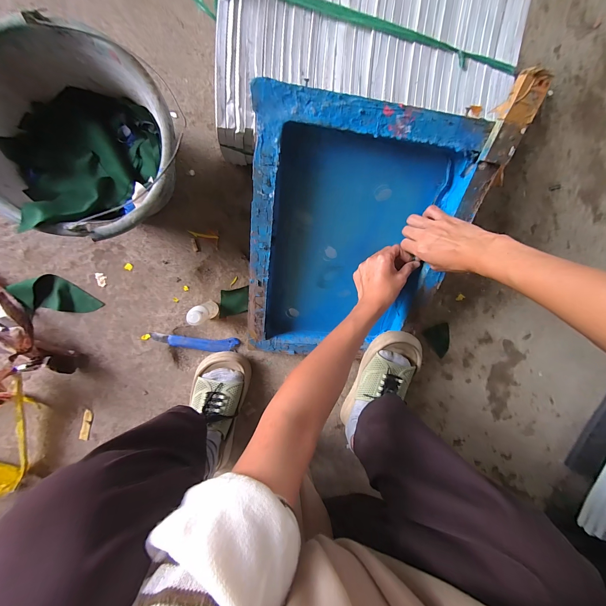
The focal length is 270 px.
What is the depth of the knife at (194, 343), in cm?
53.1
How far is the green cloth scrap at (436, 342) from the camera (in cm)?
57.6
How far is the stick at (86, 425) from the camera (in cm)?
53.9
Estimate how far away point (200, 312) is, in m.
0.47
